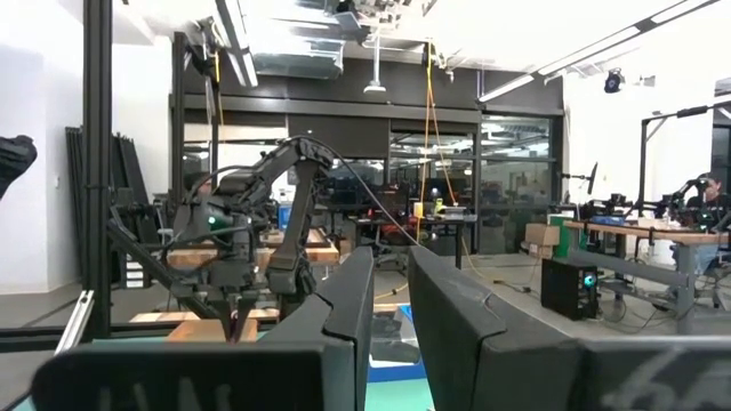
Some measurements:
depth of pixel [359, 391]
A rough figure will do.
7 cm
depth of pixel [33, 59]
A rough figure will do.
322 cm
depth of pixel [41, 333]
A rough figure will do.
70 cm
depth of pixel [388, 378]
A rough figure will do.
56 cm
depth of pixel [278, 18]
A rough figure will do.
326 cm
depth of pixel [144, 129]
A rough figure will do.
361 cm
